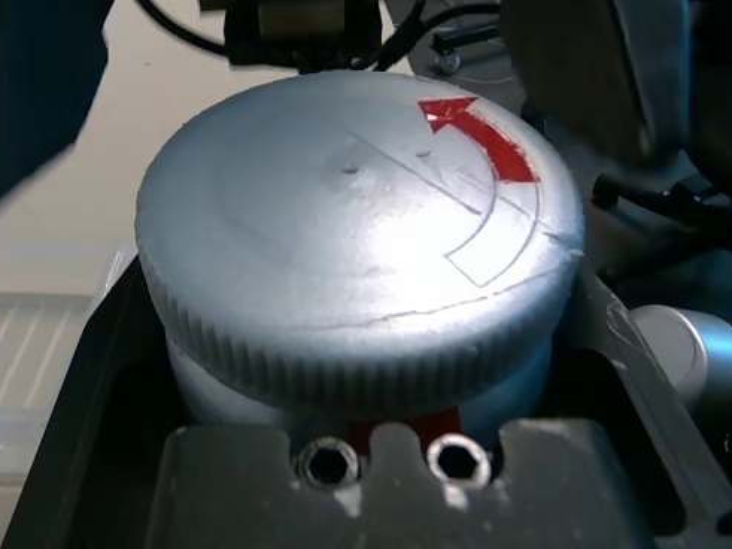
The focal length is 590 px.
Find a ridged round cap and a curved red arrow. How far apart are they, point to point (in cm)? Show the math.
Ridged round cap: pixel (361, 239), depth ≈ 8.3 cm
Curved red arrow: pixel (443, 112), depth ≈ 10.1 cm
Difference across the image ≈ 2.6 cm
Depth difference = 10.1 - 8.3 = 1.8 cm
Distance = √(difference across the image² + depth difference²) = √(2.6² + 1.8²) = 3.2 cm
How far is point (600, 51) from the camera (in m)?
0.081
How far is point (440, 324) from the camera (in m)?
0.073
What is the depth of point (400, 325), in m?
0.073
